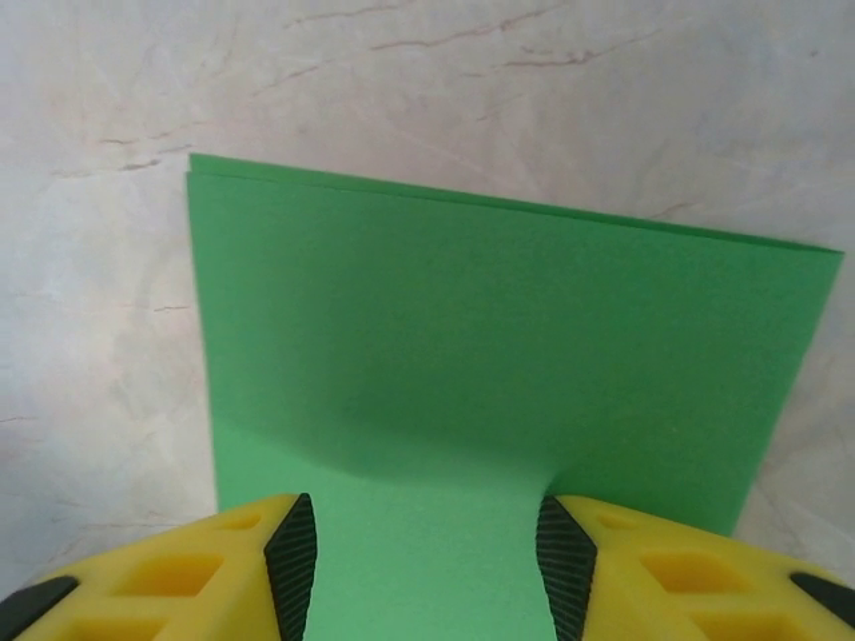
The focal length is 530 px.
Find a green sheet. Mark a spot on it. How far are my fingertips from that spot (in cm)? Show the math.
Where the fingertips would meet: at (429, 520), depth ≈ 9.3 cm
Green sheet: at (434, 359), depth ≈ 8.7 cm
Ahead = object depth - fingertip depth = 8.7 - 9.3 = -0.6 cm
Right of the fingertips ≈ 0.1 cm
Down from the fingertips ≈ -2.9 cm
Straight-line distance = √(ahead² + right² + down²) = √((-0.6)² + 0.1² + (-2.9)²) = 3.0 cm
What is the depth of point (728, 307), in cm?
7.0
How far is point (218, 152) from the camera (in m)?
0.087
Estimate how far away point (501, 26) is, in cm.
6.7
